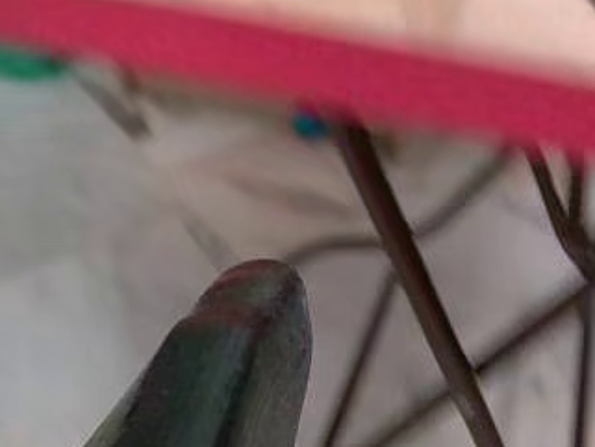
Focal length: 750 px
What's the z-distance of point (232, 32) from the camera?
Around 7.4 in
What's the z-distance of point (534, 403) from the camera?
Around 36.1 in
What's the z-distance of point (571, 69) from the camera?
Around 6.4 in
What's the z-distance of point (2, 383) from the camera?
Around 38.3 in
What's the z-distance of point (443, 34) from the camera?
Around 6.8 in
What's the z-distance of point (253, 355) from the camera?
Around 2.9 in
